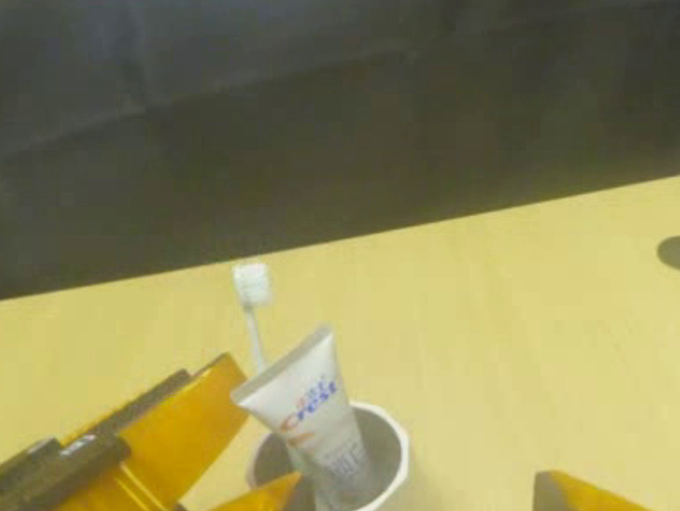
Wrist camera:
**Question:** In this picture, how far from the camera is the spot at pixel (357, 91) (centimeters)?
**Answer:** 56.5cm.

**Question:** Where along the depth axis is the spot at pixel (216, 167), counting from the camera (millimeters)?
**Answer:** 625mm.

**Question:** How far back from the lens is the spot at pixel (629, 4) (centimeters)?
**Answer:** 49.1cm.

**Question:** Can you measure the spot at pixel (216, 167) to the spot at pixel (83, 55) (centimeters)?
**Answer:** 21.6cm.

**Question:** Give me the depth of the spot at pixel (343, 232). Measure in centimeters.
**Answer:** 65.0cm.

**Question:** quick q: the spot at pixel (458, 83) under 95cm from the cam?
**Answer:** Yep.

